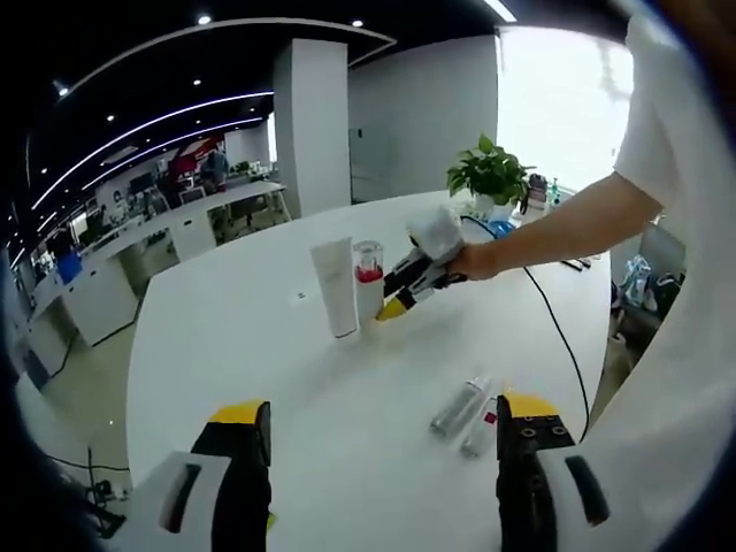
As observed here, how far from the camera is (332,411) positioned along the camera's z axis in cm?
30.2

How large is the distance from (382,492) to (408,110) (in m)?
3.246

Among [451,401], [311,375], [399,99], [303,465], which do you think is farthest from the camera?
[399,99]

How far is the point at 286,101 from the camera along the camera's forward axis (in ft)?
6.157

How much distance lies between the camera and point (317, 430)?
275mm

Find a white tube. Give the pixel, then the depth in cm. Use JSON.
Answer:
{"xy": [336, 290], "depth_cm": 33.5}

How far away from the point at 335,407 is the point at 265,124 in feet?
21.851

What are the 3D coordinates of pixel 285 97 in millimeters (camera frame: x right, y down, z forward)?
(-1013, -2107, 1858)

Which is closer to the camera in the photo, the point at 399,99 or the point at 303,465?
the point at 303,465

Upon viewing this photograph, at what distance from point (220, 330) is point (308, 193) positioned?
2.436 metres

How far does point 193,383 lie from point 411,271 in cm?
44.0

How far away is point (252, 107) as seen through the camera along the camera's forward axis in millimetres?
3906

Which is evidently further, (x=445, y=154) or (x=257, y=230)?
(x=257, y=230)

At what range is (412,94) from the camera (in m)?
2.186

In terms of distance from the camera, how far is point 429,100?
208.8 centimetres

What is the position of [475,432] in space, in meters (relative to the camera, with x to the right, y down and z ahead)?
(0.116, 0.170, 0.240)

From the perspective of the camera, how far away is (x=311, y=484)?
0.692 feet

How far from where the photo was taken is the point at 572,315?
17.22 inches
